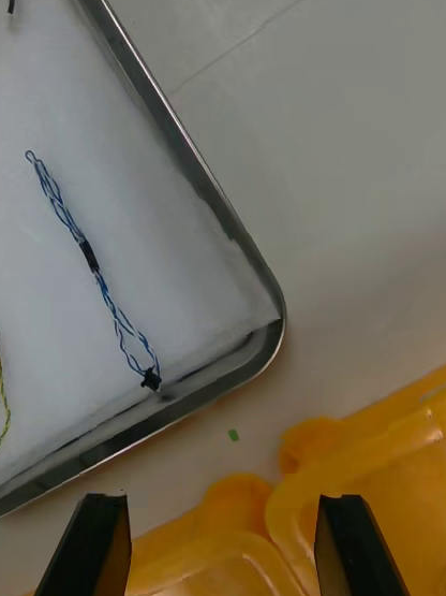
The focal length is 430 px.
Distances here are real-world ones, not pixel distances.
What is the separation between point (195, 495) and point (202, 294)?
0.131 m

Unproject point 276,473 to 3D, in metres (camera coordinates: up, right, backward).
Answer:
(-0.109, 0.033, -0.262)

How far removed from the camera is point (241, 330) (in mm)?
250

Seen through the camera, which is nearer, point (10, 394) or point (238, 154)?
point (238, 154)

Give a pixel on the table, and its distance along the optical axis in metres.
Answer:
[352,119], 0.231 metres

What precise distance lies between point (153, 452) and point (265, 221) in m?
0.161

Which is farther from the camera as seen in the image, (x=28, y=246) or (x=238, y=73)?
(x=28, y=246)

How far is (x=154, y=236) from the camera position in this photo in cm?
25.0

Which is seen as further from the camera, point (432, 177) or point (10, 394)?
point (10, 394)

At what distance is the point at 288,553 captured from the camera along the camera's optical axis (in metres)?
0.194

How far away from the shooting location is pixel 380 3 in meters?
0.222

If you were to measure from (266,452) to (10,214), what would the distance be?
0.708ft

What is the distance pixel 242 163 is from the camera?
241mm

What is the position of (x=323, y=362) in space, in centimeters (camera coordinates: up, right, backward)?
(-3.8, 5.9, -24.9)

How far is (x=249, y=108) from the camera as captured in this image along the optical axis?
237 millimetres

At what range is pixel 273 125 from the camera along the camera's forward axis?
23.7 cm

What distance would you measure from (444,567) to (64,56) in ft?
1.238

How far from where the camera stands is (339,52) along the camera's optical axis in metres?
0.228
